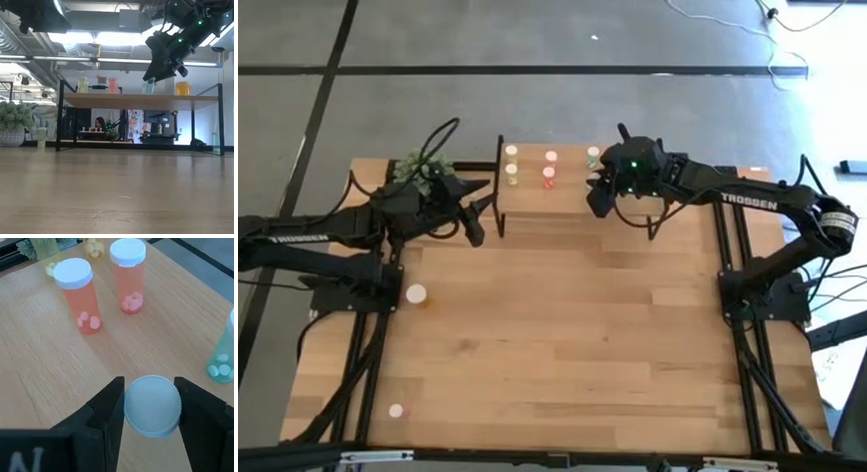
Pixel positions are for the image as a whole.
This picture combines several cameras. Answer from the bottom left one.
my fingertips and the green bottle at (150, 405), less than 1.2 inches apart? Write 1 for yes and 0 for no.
1

